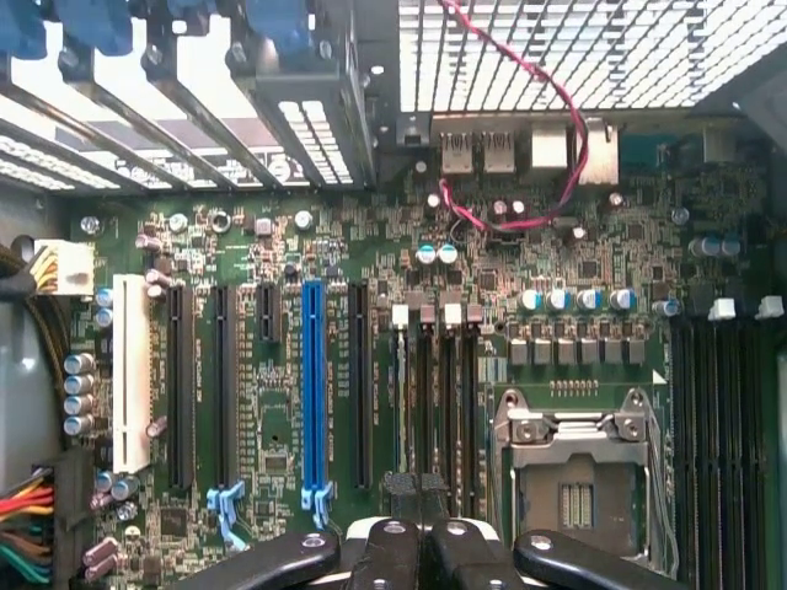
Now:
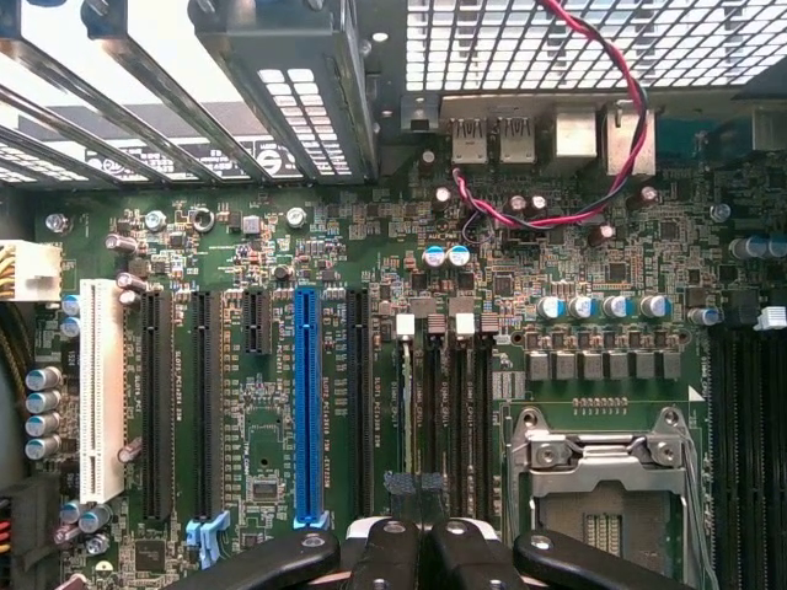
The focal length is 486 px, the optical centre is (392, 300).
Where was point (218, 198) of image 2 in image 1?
[234, 203]
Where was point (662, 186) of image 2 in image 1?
[629, 192]
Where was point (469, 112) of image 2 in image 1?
[456, 128]
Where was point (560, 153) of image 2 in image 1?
[535, 164]
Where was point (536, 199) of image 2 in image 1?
[516, 205]
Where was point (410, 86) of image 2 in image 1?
[403, 108]
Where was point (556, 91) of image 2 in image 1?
[530, 111]
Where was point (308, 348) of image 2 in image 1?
[314, 336]
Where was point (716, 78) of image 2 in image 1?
[668, 100]
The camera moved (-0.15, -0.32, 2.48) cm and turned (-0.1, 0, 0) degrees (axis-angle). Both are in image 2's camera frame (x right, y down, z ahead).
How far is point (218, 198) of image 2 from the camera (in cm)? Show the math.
Same point in image 1: (234, 203)
Lens distortion: small
With the camera's turn undone = (234, 203) rotated by (0.1, 0, 0) degrees = (234, 202)
Parallax in x = 234 - 218 = 16 px
Pixels from centre = 234 - 392 = -158 px
Depth = (focal length * move right - pixels from centre * move ahead) / parallax = (486 * (-0.15) - (-158) * 2.48) / 16 = (-72.9 - (-391.84)) / 16 = 318.94 / 16 = 19.9 cm
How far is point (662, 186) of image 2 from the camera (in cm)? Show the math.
Same point in image 1: (629, 192)
Lens distortion: small
With the camera's turn undone = (629, 192) rotated by (0.1, 0, 0) degrees = (629, 191)
Parallax in x = 629 - 662 = -33 px
Pixels from centre = 629 - 392 = 237 px
Depth = (focal length * move right - pixels from centre * move ahead) / parallax = (486 * (-0.15) - 237 * 2.48) / (-33) = (-72.9 - 587.76) / (-33) = -660.66 / (-33) = 20.0 cm
